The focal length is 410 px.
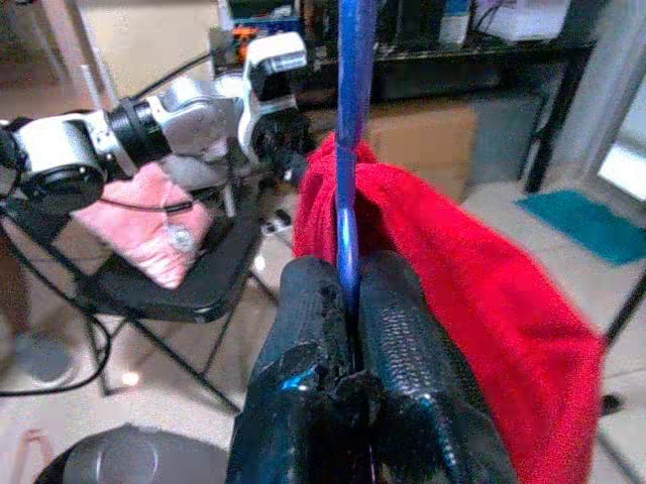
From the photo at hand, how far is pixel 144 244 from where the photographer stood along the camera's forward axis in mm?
874

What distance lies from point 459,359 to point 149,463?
41.0cm

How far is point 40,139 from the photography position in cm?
36.0

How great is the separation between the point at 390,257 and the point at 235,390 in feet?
3.450

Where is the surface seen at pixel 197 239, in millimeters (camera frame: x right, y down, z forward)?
(-288, 13, 940)

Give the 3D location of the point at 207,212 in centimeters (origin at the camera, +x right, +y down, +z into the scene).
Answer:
(-28.0, -5.3, 99.5)

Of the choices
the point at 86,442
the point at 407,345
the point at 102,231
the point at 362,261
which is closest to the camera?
the point at 407,345

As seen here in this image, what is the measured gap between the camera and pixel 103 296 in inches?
33.33

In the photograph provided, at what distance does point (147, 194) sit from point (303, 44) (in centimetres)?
60.3

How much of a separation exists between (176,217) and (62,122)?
1.818ft

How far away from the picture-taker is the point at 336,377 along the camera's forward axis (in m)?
0.061

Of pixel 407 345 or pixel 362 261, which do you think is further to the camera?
pixel 362 261

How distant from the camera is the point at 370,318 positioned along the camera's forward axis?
69 mm

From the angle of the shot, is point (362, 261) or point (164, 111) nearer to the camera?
point (362, 261)

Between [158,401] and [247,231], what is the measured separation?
48.6 centimetres

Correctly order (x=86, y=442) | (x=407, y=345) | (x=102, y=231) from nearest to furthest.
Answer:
1. (x=407, y=345)
2. (x=86, y=442)
3. (x=102, y=231)

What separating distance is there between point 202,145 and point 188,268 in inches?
21.14

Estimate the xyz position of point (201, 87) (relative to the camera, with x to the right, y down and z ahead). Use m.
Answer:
(-0.124, -0.150, 0.418)

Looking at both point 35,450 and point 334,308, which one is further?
point 35,450

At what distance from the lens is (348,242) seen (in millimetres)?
87

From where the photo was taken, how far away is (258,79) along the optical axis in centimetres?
41.9

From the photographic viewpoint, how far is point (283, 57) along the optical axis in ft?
1.323

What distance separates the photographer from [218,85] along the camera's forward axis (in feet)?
1.433
